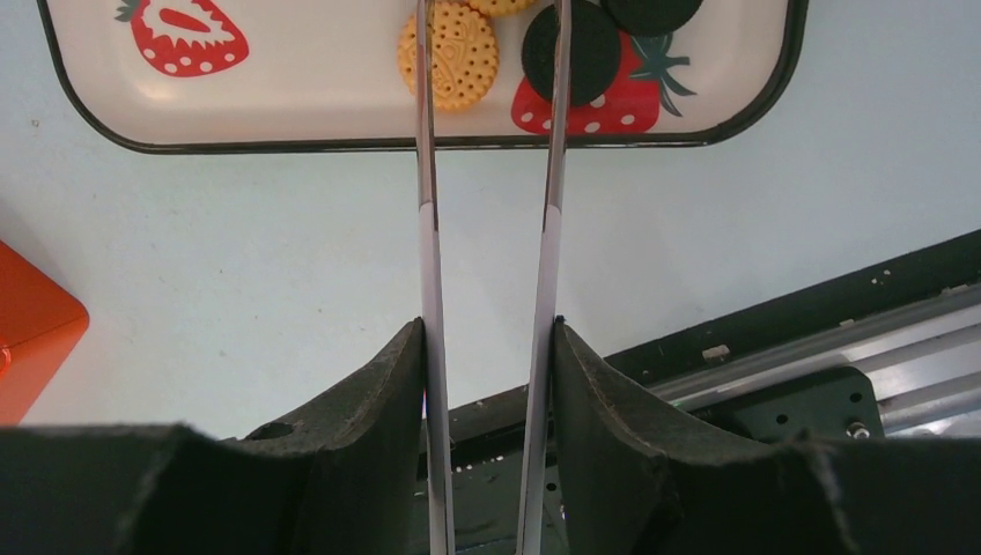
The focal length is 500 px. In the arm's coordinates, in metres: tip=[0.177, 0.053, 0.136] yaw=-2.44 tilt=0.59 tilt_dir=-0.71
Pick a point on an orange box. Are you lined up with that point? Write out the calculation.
Orange box: at (42, 315)
Where the gripper would land: (515, 236)
Gap right in the picture ≈ -0.273 m
Gap up in the picture ≈ -0.048 m
Picture right, in the arm's axes = (cos(yaw), sin(yaw)) = (cos(-2.44), sin(-2.44)) = (-0.764, -0.645)
Picture up, in the arm's axes = (-sin(yaw), cos(yaw)) = (0.645, -0.764)
Move = gap right · picture right + gap up · picture up = -0.273 · (-0.764, -0.645) + (-0.048) · (0.645, -0.764) = (0.178, 0.213) m
Target = tip + move = (0.177, 0.053) + (0.178, 0.213) = (0.355, 0.266) m
Distance to move = √(0.178² + 0.213²) = 0.278 m
Lined up (within 0.02 m)? 0.278 ≥ 0.02, so no
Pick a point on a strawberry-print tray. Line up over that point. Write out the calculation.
Strawberry-print tray: at (196, 75)
Where the gripper would land: (515, 236)
Gap right in the picture ≈ -0.167 m
Gap up in the picture ≈ 0.082 m
Picture right, in the arm's axes = (cos(yaw), sin(yaw)) = (cos(-2.44), sin(-2.44)) = (-0.764, -0.645)
Picture up, in the arm's axes = (-sin(yaw), cos(yaw)) = (0.645, -0.764)
Move = gap right · picture right + gap up · picture up = -0.167 · (-0.764, -0.645) + 0.082 · (0.645, -0.764) = (0.180, 0.045) m
Target = tip + move = (0.177, 0.053) + (0.180, 0.045) = (0.357, 0.098) m
Distance to move = √(0.180² + 0.045²) = 0.186 m
Lined up already (within 0.02 m)? 0.186 ≥ 0.02, so no
